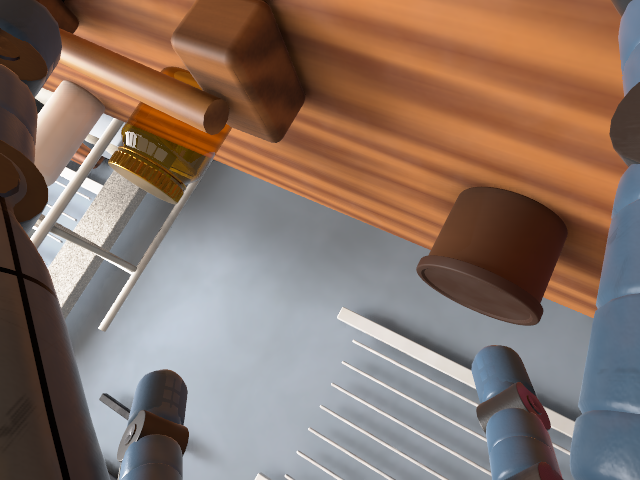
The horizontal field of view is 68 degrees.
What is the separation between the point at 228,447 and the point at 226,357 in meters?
0.331

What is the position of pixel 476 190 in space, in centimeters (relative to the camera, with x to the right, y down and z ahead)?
(12.3, -3.9, 37.1)

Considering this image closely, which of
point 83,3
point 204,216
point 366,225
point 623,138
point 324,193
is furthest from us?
point 204,216

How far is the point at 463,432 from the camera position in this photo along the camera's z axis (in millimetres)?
1614

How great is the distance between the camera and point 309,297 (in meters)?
1.896

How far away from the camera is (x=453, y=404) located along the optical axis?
1.650m

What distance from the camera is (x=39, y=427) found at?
46 mm

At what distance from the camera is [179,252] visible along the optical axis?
2097mm

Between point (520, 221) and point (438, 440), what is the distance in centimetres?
148.2

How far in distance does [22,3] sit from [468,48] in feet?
0.689

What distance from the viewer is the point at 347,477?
1645mm

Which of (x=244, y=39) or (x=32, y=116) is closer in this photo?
(x=32, y=116)

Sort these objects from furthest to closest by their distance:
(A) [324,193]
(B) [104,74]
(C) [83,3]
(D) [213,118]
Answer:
(A) [324,193]
(C) [83,3]
(B) [104,74]
(D) [213,118]

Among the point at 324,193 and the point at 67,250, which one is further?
the point at 67,250

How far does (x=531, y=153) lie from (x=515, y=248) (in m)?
0.073

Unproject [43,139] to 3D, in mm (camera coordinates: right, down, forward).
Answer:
(-390, -142, 666)

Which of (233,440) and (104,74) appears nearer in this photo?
(104,74)

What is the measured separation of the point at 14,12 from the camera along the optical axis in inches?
3.53

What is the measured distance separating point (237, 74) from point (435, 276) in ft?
0.716

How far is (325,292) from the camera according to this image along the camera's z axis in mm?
1889

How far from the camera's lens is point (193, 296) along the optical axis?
6.592ft

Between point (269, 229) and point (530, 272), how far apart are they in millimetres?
1741

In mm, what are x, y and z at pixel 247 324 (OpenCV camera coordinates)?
(-294, 342, 1914)
